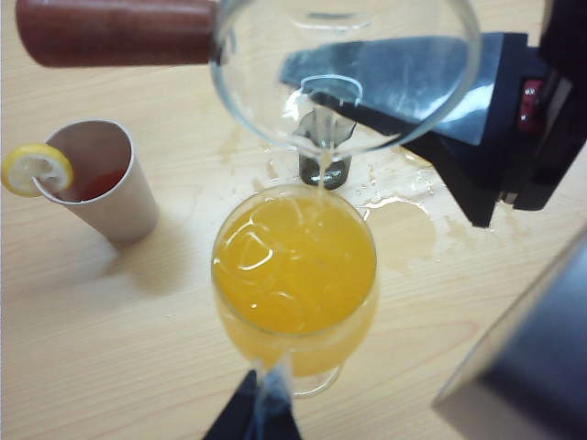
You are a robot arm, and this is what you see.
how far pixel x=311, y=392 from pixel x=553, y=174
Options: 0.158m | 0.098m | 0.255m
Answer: 0.255m
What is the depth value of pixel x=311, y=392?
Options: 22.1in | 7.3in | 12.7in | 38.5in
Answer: 12.7in
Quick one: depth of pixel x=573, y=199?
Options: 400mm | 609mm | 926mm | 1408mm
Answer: 400mm
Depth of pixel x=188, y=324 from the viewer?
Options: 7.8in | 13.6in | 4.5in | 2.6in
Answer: 13.6in
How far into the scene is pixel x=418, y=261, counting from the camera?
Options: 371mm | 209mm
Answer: 371mm
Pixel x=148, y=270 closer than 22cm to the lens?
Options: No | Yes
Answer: No
